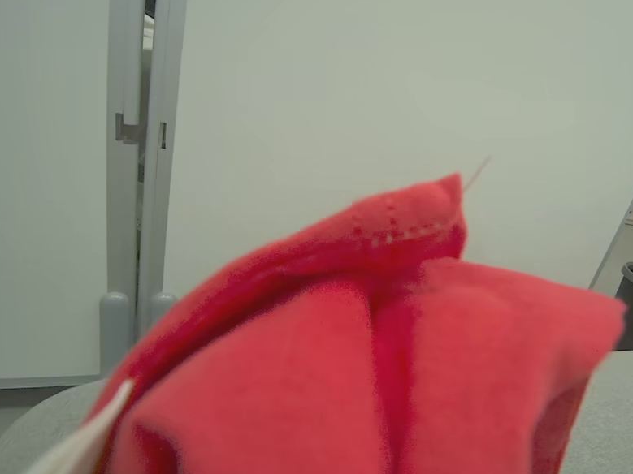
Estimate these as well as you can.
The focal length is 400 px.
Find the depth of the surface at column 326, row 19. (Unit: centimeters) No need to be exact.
About 55 cm from the camera.
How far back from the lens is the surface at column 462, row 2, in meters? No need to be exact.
About 0.57 m.
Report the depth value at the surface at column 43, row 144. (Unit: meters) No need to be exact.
Around 0.54 m.
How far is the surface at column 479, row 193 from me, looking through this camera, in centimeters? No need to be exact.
Close to 71 cm.
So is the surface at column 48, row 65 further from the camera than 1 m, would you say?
No.
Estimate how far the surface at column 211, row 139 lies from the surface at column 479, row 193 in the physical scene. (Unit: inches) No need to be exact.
Close to 19 in.
